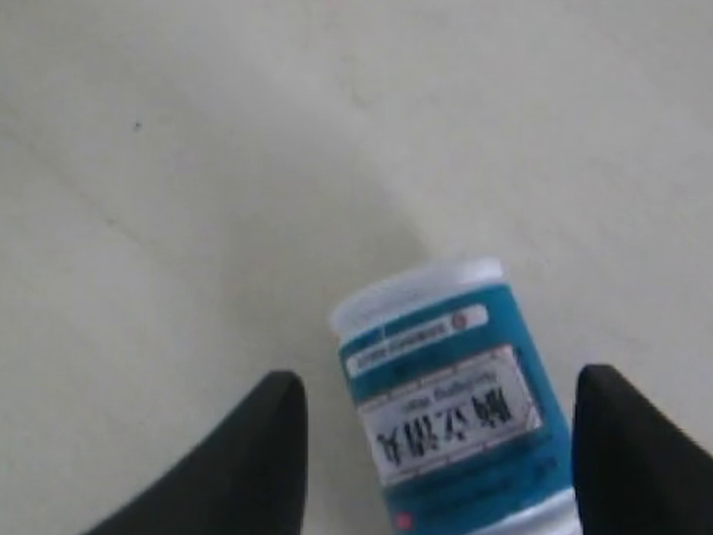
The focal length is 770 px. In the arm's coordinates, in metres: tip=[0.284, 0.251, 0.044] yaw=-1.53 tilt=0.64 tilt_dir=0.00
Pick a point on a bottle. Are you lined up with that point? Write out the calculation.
Bottle: at (449, 438)
Spot straight below the gripper: (438, 424)
Gap right in the picture: about 0.002 m
Gap up in the picture: about -0.002 m
Picture right, in the arm's axes = (cos(yaw), sin(yaw)) = (cos(-1.53), sin(-1.53)) = (0.041, -0.999)
Picture up, in the arm's axes = (-sin(yaw), cos(yaw)) = (0.999, 0.041)
Move = gap right * picture right + gap up * picture up = 0.002 * (0.041, -0.999) + (-0.002) * (0.999, 0.041) = (-0.002, -0.002) m
Goal = tip + move = (0.284, 0.251) + (-0.002, -0.002) = (0.282, 0.249) m
Length of the move = sqrt((-0.002)^2 + (-0.002)^2) = 0.003 m
Lined up (within 0.02 m)? 0.003 < 0.02, so yes
